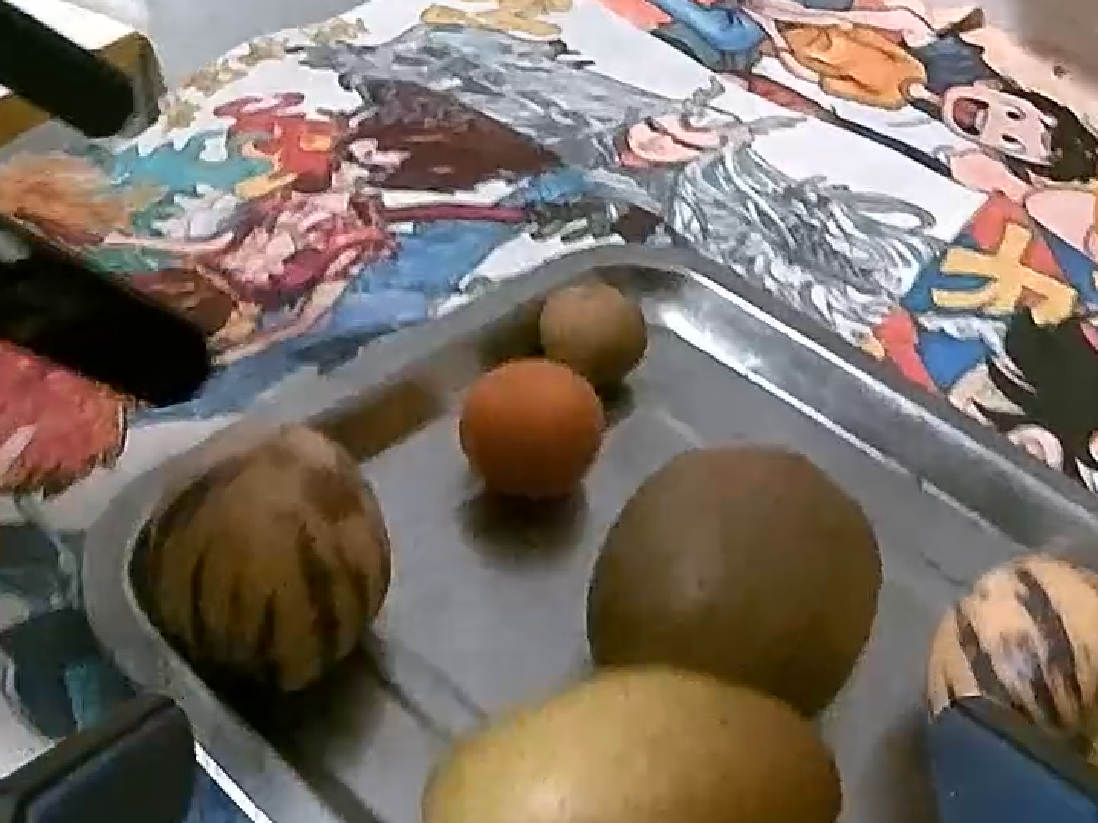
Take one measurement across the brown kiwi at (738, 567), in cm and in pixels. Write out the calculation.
True span ≈ 5.6 cm
Edges: (605, 537), (878, 600)
Span in pixels = √((878 − 605)² + (600 − 537)²) = 280 px
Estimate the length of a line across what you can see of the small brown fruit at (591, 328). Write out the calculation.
True span ≈ 3.0 cm
Edges: (545, 300), (641, 360)
Span in pixels = √((641 − 545)² + (360 − 300)²) = 113 px
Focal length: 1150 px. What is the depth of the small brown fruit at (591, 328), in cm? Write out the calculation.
Depth = focal length × true span ÷ span in pixels = 1150 × 3.0 ÷ 113 = 30.5 cm
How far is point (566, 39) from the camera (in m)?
0.448
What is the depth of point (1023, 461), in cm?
28.5
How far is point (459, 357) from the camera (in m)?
0.298
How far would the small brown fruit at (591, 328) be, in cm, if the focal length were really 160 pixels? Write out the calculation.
Depth = focal length × true span ÷ span in pixels = 160 × 3.0 ÷ 113 = 4.2 cm
